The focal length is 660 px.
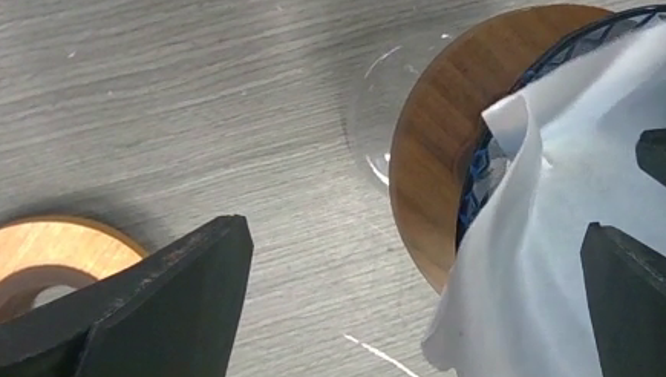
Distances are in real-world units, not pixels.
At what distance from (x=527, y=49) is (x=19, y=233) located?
0.739ft

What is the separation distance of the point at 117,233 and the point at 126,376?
22.2 centimetres

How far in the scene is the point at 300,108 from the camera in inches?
12.59

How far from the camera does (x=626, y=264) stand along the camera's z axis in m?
0.112

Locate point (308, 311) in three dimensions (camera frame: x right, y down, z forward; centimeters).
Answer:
(-1.1, 6.2, 34.2)

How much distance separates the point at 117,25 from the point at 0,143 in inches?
2.85

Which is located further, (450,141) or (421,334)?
(421,334)

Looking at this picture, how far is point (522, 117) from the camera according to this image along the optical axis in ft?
0.423

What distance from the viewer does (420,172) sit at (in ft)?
0.600

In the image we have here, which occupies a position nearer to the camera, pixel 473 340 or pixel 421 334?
pixel 473 340

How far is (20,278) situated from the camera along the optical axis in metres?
0.300

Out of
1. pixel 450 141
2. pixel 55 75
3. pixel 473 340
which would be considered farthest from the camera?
pixel 55 75

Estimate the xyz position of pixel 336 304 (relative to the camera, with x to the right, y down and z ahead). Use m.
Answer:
(0.003, 0.059, 0.343)

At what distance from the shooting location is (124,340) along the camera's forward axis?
9.4 cm

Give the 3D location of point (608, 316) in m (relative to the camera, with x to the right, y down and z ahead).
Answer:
(0.054, 0.025, 0.124)

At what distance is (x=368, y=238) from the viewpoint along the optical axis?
1.108ft

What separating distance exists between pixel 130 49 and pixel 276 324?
0.486ft

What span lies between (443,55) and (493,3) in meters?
0.157

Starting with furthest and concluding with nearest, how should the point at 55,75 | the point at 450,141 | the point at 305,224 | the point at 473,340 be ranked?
the point at 305,224 → the point at 55,75 → the point at 450,141 → the point at 473,340

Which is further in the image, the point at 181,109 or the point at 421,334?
the point at 421,334

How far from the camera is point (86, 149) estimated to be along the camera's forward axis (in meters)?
0.314

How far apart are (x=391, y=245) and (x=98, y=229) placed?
0.136 meters

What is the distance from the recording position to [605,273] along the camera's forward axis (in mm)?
125
